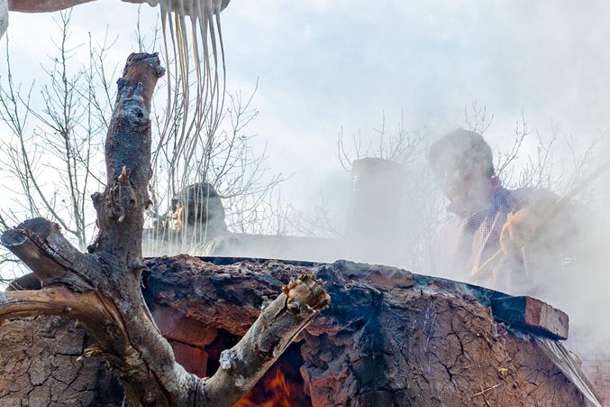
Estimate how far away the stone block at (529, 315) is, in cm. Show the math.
Edges: (490, 303), (569, 326)
Actual size ≈ 29.6 cm
Size in the image = √((569 - 490)² + (326 - 303)²) = 82 px
Focal length ≈ 670 px
Depth = focal length × actual size / size in the image = 670 × 29.6 / 82 = 241.9 cm
